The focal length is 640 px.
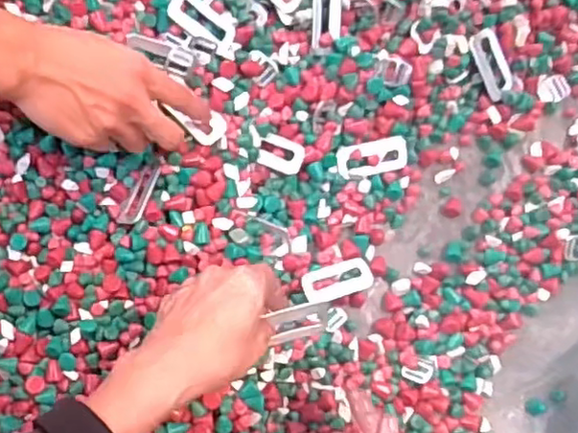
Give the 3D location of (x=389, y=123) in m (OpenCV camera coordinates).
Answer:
(0.080, -0.077, 0.583)

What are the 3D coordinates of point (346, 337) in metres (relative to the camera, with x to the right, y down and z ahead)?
(0.045, 0.103, 0.547)

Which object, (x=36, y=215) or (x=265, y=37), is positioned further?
(x=265, y=37)

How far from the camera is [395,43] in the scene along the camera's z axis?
569mm

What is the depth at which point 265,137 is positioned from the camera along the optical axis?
550mm

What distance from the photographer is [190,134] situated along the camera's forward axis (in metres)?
0.528

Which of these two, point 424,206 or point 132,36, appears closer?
point 132,36

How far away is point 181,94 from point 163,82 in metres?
0.018

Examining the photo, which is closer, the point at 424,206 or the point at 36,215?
the point at 36,215

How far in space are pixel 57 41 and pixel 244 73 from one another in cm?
16.9

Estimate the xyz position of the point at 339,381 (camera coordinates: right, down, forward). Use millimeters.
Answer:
(39, 138, 536)

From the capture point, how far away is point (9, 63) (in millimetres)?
409

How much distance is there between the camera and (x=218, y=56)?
0.544 meters

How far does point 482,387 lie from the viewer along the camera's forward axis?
0.570m

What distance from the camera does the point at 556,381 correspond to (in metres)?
0.581

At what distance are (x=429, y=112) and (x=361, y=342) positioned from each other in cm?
20.4

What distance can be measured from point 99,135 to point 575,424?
0.462 m

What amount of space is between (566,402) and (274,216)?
29.5 centimetres

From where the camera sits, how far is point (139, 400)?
32.8cm

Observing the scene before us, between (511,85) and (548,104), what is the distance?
0.042m

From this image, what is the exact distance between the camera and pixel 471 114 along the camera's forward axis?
1.984 ft
